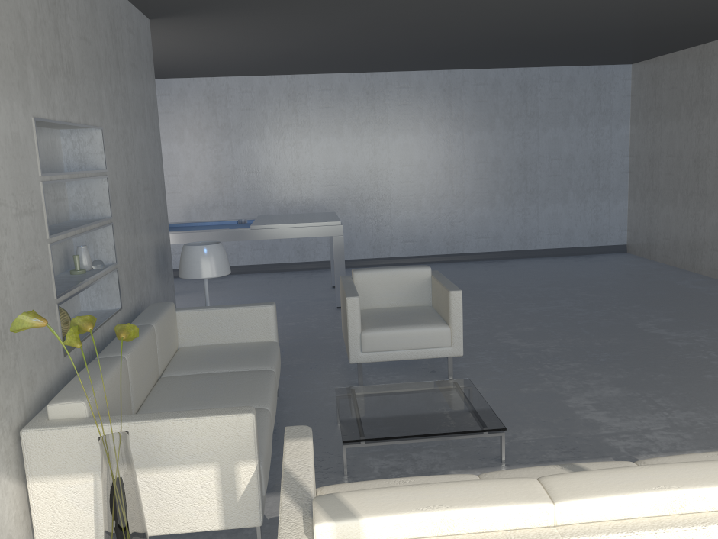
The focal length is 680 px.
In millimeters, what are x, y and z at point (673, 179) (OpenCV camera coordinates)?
(3739, -1075, 8003)

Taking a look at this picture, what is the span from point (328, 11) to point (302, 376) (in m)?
2.61

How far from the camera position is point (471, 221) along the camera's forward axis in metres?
9.04

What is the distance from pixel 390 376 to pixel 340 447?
44.5 inches

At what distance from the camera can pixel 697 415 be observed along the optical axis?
12.0ft

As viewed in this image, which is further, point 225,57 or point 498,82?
point 498,82

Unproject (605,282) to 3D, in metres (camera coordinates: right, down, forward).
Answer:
(2.68, 0.15, 7.31)

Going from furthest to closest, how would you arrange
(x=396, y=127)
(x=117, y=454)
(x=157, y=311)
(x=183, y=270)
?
1. (x=396, y=127)
2. (x=183, y=270)
3. (x=157, y=311)
4. (x=117, y=454)

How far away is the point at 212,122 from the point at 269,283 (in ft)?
7.22

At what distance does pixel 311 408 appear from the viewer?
13.2ft

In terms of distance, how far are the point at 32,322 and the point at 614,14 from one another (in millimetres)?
5030

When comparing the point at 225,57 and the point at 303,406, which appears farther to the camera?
the point at 225,57

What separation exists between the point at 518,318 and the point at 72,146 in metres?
3.88

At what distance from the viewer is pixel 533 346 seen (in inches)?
200

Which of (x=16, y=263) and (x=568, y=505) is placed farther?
(x=16, y=263)

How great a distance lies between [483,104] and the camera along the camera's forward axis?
347 inches

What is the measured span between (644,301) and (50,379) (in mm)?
5354

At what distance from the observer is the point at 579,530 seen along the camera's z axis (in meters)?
1.57

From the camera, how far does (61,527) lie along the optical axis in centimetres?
240

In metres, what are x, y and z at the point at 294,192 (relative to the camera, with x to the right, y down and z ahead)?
(-0.83, -1.00, 8.79)

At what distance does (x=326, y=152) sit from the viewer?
8.74 meters

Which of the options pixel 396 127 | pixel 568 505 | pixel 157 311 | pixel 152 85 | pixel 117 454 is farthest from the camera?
pixel 396 127

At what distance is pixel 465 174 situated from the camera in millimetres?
8929
